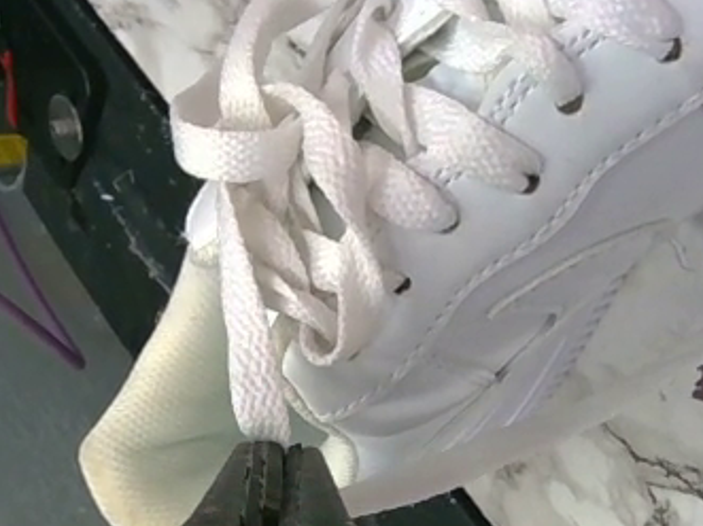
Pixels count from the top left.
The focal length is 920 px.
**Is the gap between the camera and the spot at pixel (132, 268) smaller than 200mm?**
no

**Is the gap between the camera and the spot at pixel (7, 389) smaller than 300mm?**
no

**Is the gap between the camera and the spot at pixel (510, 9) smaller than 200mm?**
yes

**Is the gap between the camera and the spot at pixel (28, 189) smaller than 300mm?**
no

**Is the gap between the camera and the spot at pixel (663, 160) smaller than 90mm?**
no

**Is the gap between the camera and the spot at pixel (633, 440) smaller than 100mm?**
no

